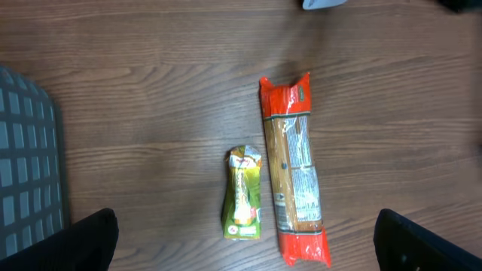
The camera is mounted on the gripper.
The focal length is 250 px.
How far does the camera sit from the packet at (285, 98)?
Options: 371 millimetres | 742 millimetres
371 millimetres

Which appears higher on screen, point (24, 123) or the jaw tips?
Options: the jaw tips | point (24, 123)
point (24, 123)

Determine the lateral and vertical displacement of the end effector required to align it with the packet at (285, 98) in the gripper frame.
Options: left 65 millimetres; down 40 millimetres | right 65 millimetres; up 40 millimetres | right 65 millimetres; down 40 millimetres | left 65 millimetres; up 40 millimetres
right 65 millimetres; down 40 millimetres

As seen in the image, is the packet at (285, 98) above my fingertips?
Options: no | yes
yes

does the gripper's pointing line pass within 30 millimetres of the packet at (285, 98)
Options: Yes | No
No

